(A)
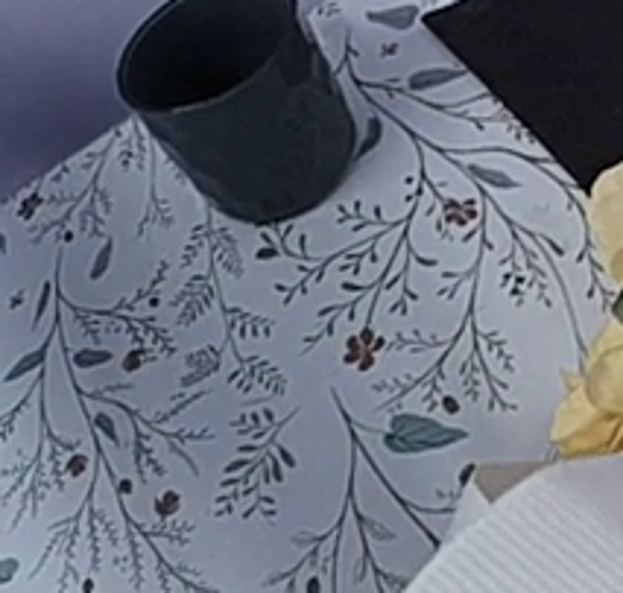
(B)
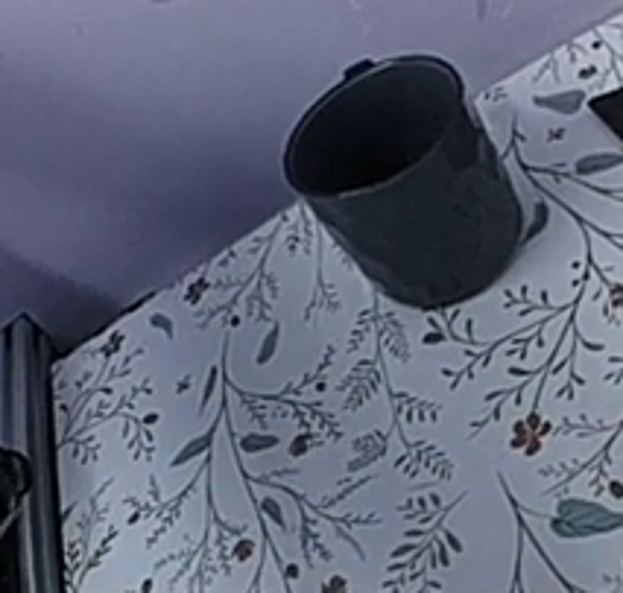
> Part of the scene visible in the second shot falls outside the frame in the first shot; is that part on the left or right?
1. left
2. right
1. left
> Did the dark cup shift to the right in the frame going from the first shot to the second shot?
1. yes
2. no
1. yes
